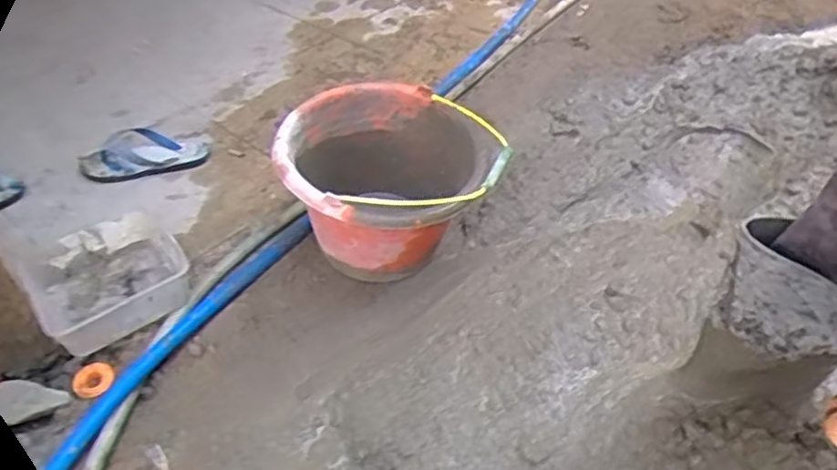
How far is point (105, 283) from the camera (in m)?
1.00
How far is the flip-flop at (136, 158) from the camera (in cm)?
128.3
